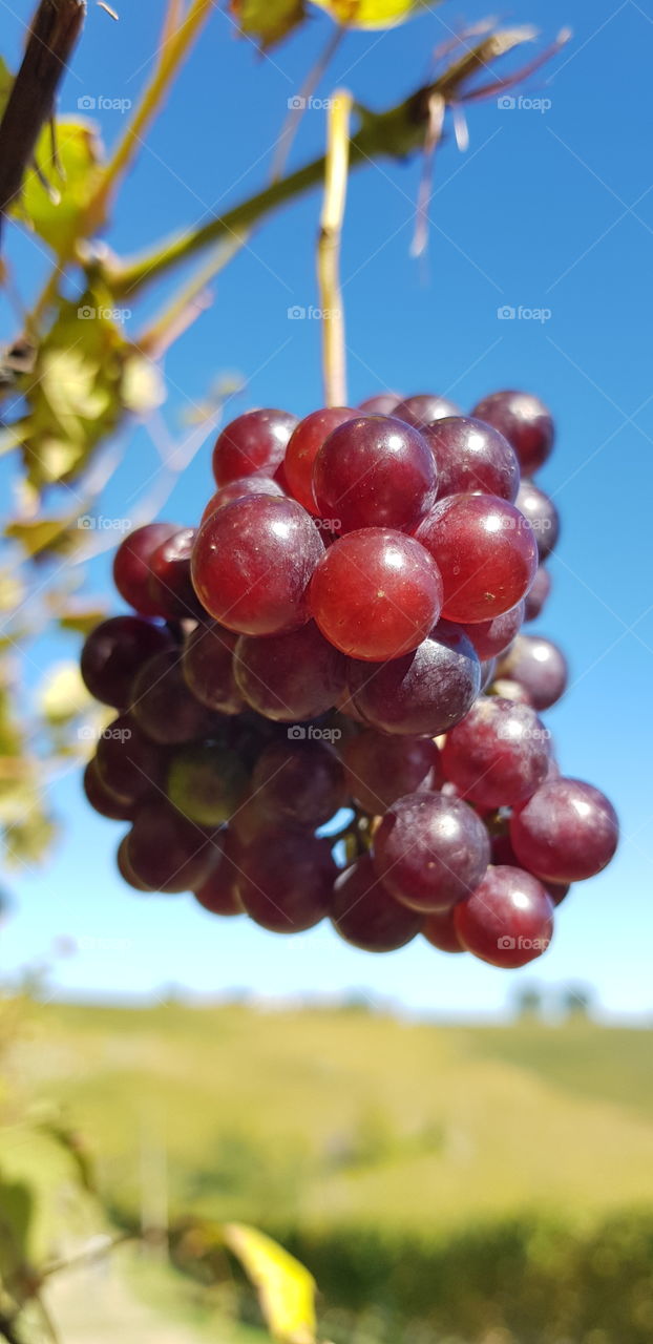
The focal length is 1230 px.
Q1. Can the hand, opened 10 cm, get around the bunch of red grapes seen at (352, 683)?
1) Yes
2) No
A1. 1

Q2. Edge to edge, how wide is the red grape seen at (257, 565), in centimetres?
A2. 1.8 cm.

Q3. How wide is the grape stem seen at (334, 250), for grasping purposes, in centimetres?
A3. 0.3 cm.

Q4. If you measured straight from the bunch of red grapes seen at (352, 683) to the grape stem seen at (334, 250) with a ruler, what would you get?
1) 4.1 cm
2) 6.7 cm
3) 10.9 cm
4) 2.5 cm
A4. 2

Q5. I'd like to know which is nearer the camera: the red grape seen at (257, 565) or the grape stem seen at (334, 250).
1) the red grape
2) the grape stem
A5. 1

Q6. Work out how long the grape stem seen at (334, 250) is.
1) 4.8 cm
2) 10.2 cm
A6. 1

